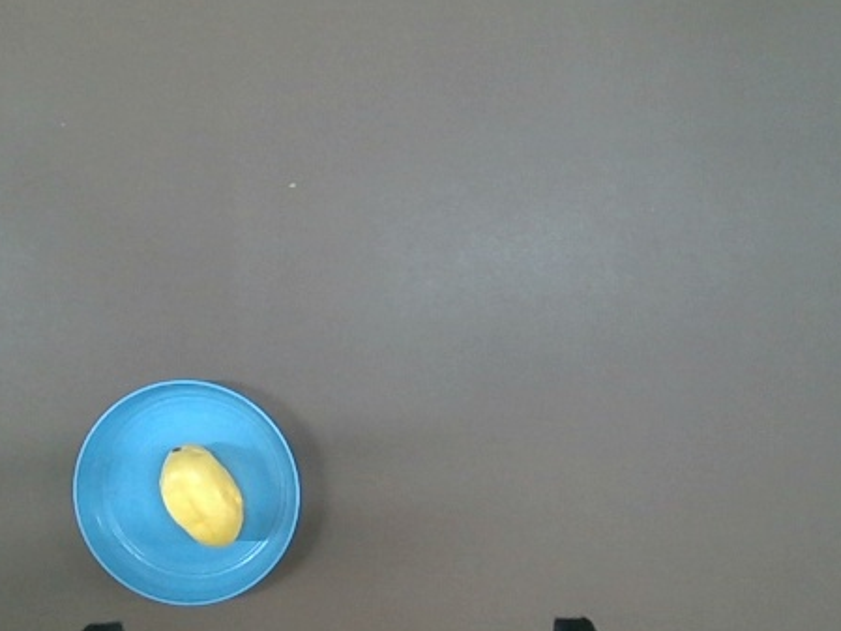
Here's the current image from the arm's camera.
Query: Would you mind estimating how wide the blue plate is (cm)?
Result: around 19.7 cm
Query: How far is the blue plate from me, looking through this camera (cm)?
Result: around 64.1 cm
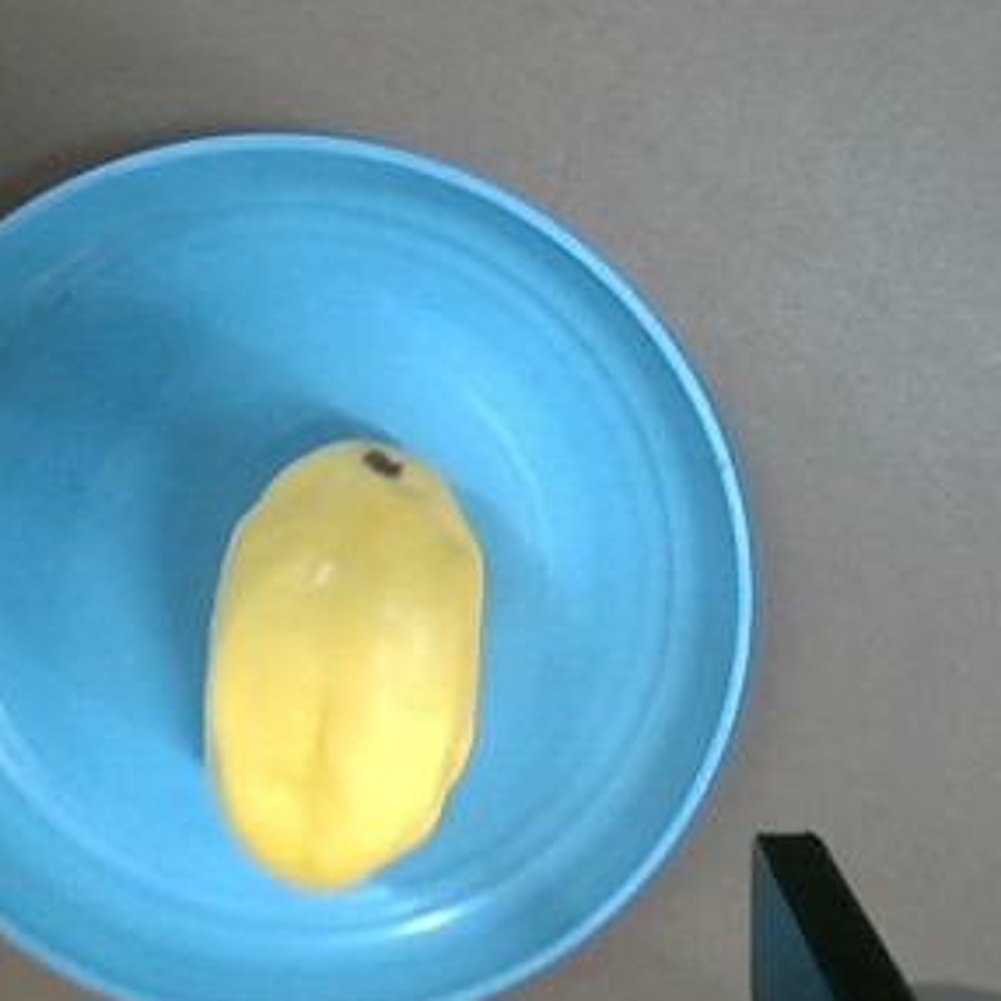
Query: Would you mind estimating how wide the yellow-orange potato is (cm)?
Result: around 5.0 cm
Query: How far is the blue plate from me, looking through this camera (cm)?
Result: around 29.7 cm
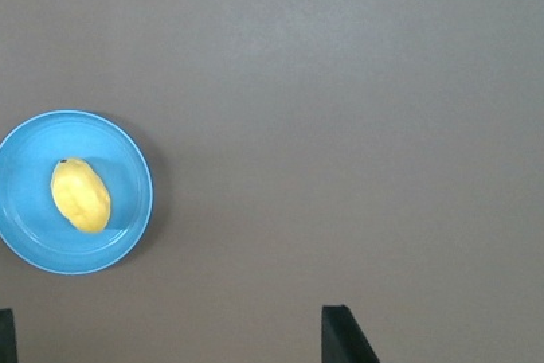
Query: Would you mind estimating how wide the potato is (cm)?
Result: around 5.7 cm
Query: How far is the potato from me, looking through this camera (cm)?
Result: around 57.2 cm
